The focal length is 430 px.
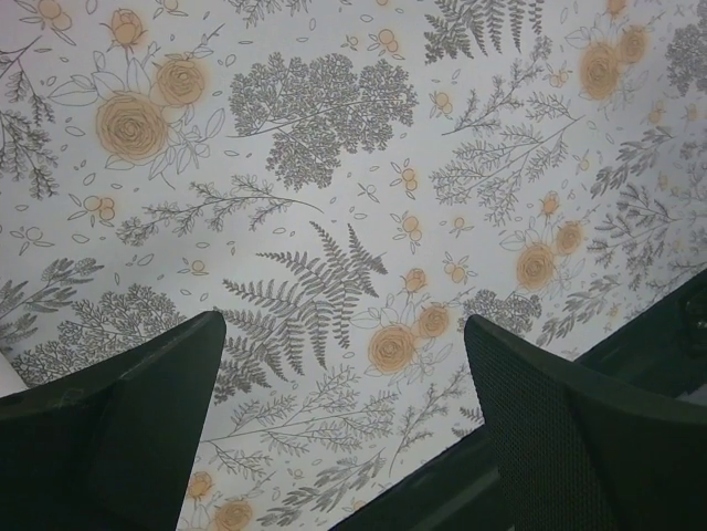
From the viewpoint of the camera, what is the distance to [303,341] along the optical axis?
1.045ft

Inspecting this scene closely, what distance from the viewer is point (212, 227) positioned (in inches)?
11.18

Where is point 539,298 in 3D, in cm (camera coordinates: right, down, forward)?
(17.3, 2.5, 38.2)

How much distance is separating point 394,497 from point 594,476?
339mm

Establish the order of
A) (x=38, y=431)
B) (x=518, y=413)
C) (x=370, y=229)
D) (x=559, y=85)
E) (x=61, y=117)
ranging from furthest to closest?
(x=559, y=85) > (x=370, y=229) > (x=61, y=117) > (x=518, y=413) > (x=38, y=431)

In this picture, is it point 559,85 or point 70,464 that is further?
point 559,85

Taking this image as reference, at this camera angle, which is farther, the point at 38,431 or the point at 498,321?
the point at 498,321

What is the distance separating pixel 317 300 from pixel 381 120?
137 millimetres

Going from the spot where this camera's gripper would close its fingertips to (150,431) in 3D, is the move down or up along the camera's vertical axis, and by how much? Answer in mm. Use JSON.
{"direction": "down", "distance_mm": 18}

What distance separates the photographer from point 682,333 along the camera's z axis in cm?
45.2

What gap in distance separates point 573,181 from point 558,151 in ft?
0.106

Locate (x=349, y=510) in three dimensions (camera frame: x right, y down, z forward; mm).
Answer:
(4, 200, 358)

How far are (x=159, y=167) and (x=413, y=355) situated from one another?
9.12 inches

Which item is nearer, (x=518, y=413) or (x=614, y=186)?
(x=518, y=413)

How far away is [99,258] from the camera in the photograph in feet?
0.874

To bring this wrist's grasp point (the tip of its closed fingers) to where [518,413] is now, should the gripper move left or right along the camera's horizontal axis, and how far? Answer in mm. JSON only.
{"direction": "right", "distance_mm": 42}

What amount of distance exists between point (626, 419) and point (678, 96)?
460 millimetres

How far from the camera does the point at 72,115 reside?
9.78 inches

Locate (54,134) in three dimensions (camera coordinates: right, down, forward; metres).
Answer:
(-0.168, -0.078, 0.247)

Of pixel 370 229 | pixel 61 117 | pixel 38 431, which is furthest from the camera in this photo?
pixel 370 229

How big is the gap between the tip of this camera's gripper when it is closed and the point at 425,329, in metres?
0.213

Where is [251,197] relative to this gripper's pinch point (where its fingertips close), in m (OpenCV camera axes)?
(-0.061, -0.066, 0.139)

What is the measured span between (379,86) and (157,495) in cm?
28.0

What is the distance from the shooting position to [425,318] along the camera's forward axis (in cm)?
34.8

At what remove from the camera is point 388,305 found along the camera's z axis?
0.336 m

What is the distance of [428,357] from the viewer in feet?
1.167

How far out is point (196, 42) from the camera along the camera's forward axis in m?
0.262
